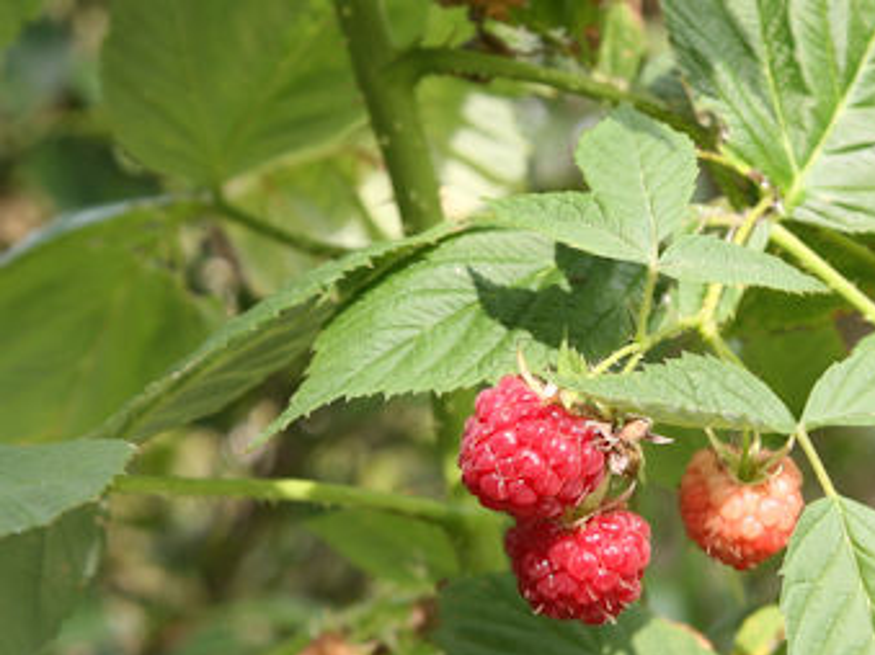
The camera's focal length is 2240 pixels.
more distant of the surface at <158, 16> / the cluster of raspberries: The surface at <158, 16>.
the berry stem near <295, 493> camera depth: 13.4 inches.
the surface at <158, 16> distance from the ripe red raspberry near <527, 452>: 6.5 inches.
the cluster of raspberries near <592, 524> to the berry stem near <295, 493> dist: 2.8 inches.
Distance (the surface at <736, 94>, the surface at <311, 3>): 4.6 inches.
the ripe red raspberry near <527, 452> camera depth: 10.7 inches.
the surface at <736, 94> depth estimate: 12.7 inches.
